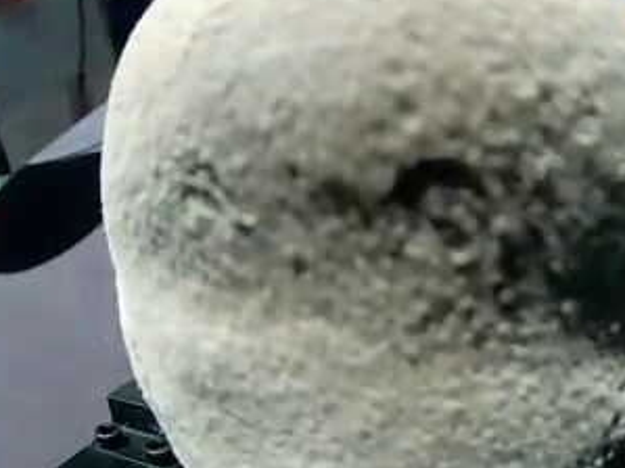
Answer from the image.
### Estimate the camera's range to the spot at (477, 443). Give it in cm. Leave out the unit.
4.5

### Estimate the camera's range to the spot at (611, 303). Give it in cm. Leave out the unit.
4.3

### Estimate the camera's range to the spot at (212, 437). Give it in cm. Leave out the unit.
5.7

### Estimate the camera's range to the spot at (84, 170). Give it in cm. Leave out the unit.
33.0

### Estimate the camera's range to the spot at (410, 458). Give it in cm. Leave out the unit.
4.7

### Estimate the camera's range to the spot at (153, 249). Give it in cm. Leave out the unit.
5.4

